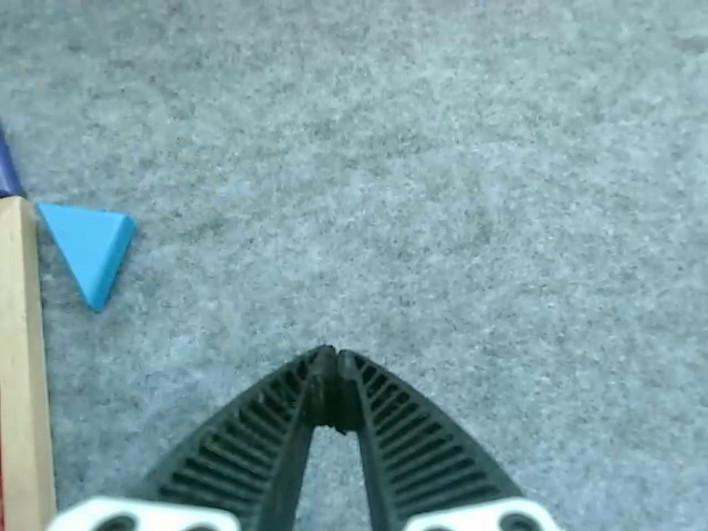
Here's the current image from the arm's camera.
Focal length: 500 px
In this picture, how far from the camera is pixel (490, 333)? Answer in m. 0.161 metres
Next: pixel (291, 394) or pixel (407, 262), which is closer to the camera? Pixel (291, 394)
Please verify whether the lens is less than 0.1 metres from the blue triangle at (90, 250). No
Check whether pixel (413, 433) lies at a greater depth than pixel (690, 357). No
Of pixel (33, 392) and pixel (385, 21), which lies nearer to the camera? Pixel (33, 392)
